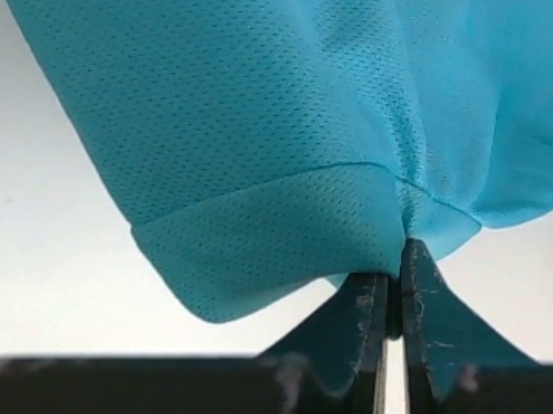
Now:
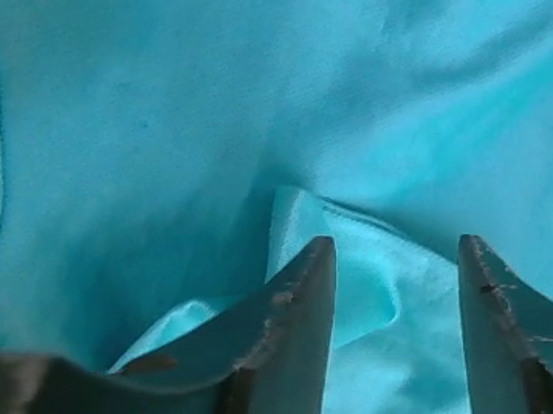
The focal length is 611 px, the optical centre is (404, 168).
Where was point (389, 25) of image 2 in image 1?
out of view
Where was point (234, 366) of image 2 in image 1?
on the gripper
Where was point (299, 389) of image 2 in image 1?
on the gripper
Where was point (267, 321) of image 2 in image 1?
on the gripper
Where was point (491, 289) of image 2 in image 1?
on the gripper
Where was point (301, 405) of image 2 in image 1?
on the gripper
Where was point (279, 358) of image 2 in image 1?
on the gripper
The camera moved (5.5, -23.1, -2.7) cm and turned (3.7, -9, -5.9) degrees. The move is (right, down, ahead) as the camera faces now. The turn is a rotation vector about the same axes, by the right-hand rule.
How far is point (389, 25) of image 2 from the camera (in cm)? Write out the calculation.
Same point in image 1: out of view, so can't triangulate
Depth by eye ≈ 20.8 cm
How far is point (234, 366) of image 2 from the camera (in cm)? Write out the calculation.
Same point in image 1: it moves with the camera, so can't triangulate
Depth by eye ≈ 7.2 cm
